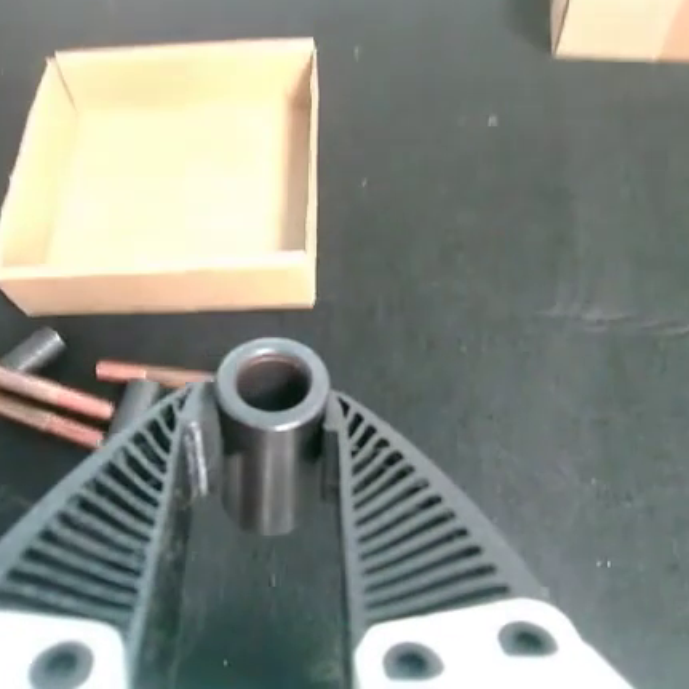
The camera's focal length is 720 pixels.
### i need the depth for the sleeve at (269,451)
Estimated at 12.3 cm.

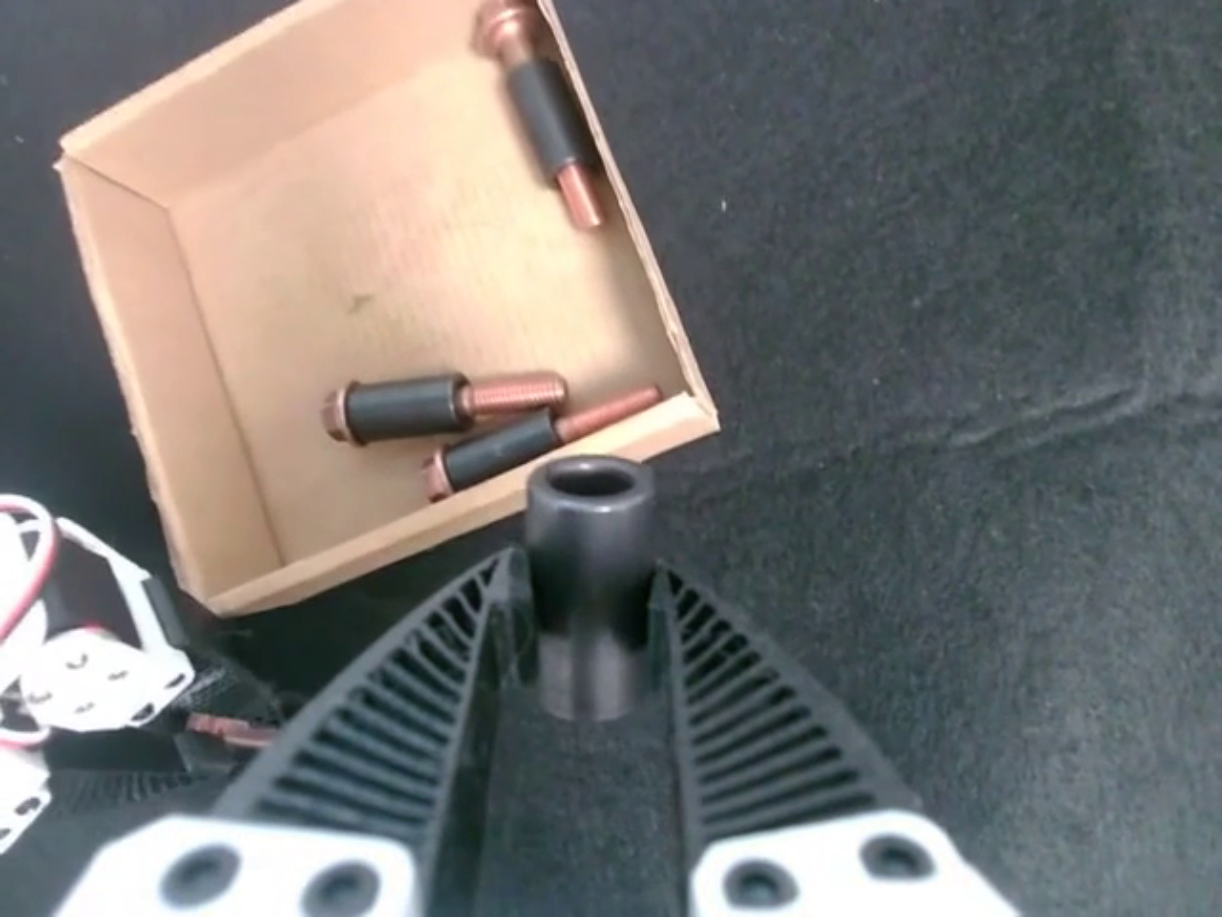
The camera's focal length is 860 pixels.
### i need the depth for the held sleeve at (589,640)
Estimated at 12.7 cm.

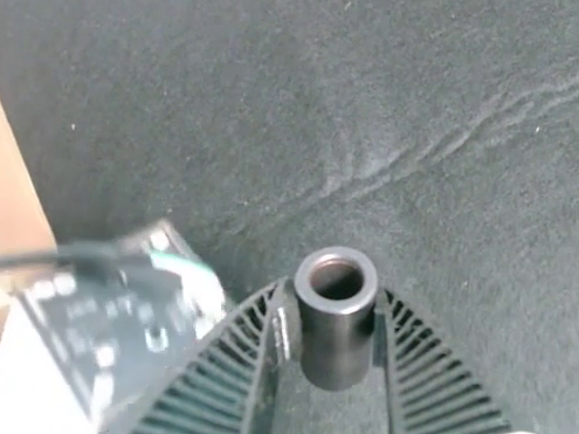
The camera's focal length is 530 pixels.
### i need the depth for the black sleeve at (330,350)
Estimated at 12.9 cm.

